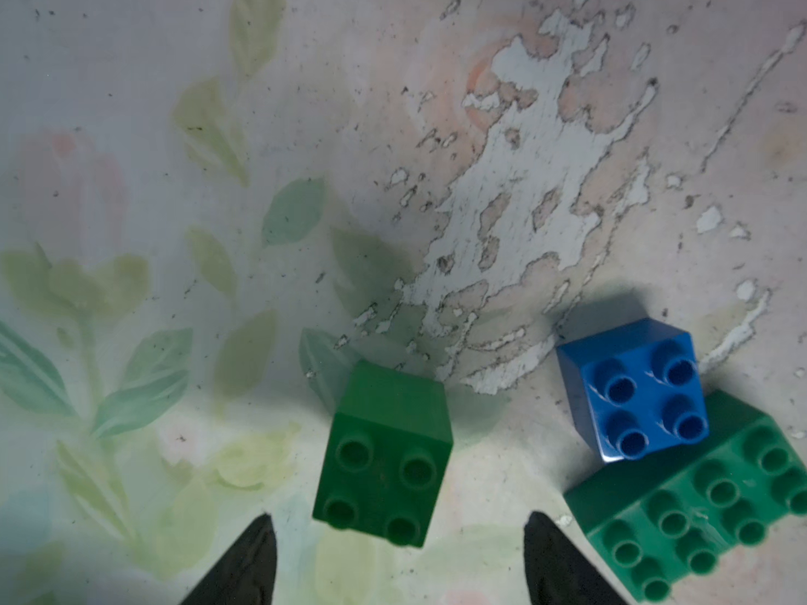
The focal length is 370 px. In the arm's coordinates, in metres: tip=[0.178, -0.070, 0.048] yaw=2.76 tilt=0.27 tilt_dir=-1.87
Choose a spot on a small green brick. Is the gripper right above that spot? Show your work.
Small green brick: at (382, 459)
Where the gripper would land: (400, 511)
Gap right in the picture ≈ -0.004 m
Gap up in the picture ≈ 0.013 m
Picture right, in the arm's axes = (cos(yaw), sin(yaw)) = (cos(2.76), sin(2.76)) = (-0.928, 0.372)
Picture up, in the arm's axes = (-sin(yaw), cos(yaw)) = (-0.372, -0.928)
Move = gap right × picture right + gap up × picture up = -0.004 × (-0.928, 0.372) + 0.013 × (-0.372, -0.928) = (-0.001, -0.014) m
Target = tip + move = (0.178, -0.070) + (-0.001, -0.014) = (0.177, -0.084) m
Length of the move = √((-0.001)² + (-0.014)²) = 0.014 m
Lined up (within 0.02 m)? 0.014 < 0.02, so yes
